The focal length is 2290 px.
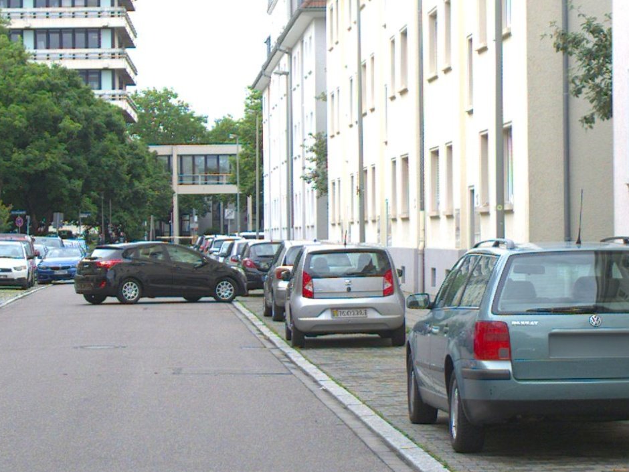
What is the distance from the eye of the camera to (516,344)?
15306 mm

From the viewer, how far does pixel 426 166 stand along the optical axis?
56704 millimetres

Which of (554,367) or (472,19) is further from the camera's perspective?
(472,19)

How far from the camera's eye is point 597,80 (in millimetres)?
38615

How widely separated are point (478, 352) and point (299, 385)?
8660 mm

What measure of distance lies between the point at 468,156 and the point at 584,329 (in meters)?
34.3

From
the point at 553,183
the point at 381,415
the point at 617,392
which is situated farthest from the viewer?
the point at 553,183

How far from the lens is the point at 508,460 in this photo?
1570 centimetres

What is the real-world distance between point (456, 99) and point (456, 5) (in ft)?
6.77

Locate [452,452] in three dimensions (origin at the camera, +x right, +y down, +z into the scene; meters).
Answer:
(0.97, 1.51, 16.13)

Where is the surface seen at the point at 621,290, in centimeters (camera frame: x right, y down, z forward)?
(211, 38, 1592)

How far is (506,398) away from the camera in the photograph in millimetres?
15326

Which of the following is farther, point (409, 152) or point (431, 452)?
point (409, 152)

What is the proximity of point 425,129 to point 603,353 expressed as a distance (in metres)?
40.2

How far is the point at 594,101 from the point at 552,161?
3.98ft

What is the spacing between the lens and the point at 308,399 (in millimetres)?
21953

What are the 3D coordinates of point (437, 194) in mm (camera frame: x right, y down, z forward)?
(2846, -957, 53521)

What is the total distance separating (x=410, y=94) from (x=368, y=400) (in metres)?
37.8

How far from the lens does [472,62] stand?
48.3m

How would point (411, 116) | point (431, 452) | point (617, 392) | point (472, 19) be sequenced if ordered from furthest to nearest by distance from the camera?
point (411, 116) > point (472, 19) > point (431, 452) > point (617, 392)

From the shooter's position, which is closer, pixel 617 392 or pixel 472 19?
pixel 617 392

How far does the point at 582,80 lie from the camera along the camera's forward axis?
127 feet

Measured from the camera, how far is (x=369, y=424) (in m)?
19.0
